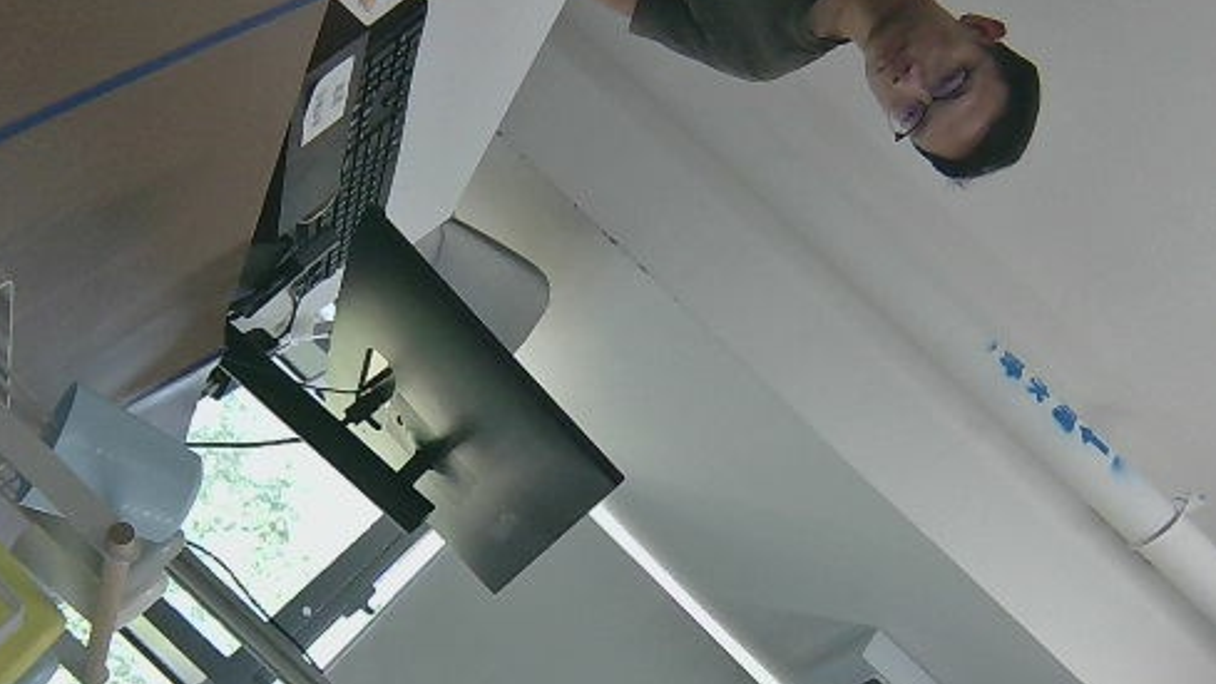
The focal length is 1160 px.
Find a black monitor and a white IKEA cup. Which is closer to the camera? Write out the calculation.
Black monitor: pixel (431, 421), depth ≈ 114.9 cm
White IKEA cup: pixel (123, 458), depth ≈ 64.6 cm
Comparison: 64.6 < 114.9
Closer: white IKEA cup
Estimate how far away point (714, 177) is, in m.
2.517
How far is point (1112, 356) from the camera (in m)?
2.624
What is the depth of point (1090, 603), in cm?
242.2
